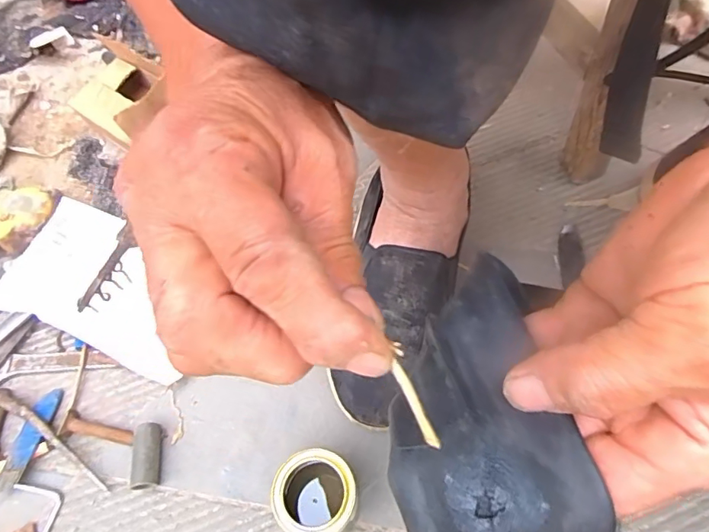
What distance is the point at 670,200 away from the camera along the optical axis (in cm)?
15.9

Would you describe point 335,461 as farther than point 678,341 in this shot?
Yes

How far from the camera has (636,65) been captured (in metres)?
0.24

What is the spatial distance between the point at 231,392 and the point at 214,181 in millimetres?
322

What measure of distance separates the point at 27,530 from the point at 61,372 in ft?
0.41

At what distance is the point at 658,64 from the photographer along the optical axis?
0.777ft

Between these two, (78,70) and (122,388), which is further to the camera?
(78,70)

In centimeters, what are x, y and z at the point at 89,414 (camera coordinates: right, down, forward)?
(-22.0, 12.3, 41.4)

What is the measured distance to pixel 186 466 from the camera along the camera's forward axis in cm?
38.6

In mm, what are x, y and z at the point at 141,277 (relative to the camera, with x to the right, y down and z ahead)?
(-193, 11, 452)

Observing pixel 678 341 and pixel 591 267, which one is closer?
pixel 678 341

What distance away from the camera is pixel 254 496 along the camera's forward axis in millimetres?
371

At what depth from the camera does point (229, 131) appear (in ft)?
0.44

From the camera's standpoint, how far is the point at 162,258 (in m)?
0.13

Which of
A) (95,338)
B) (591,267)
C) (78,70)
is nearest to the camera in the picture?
(591,267)

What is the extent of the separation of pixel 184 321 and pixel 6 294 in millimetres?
391

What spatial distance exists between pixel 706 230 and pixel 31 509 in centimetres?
45.7

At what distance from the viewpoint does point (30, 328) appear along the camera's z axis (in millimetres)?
453

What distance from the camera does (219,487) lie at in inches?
14.80

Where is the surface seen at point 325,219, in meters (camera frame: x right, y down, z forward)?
(-0.009, -0.014, 0.152)

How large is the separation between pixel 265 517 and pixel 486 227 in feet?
1.05

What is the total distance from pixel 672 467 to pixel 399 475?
0.08 metres

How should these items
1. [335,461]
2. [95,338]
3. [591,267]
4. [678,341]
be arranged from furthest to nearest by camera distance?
1. [95,338]
2. [335,461]
3. [591,267]
4. [678,341]
